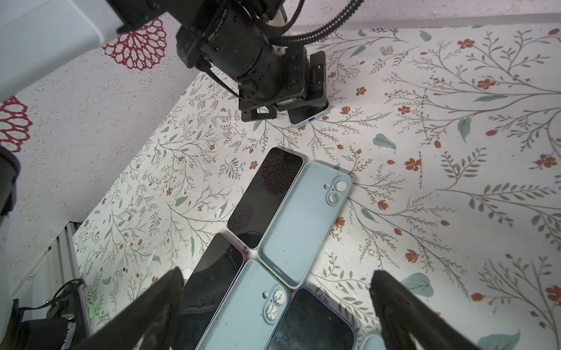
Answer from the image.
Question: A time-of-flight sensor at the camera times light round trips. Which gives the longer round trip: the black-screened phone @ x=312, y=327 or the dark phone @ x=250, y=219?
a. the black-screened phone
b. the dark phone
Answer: b. the dark phone

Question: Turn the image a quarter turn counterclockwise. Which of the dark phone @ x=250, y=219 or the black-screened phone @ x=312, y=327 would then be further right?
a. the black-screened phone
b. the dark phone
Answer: a. the black-screened phone

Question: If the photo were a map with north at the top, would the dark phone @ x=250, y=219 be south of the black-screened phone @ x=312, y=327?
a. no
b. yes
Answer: a. no

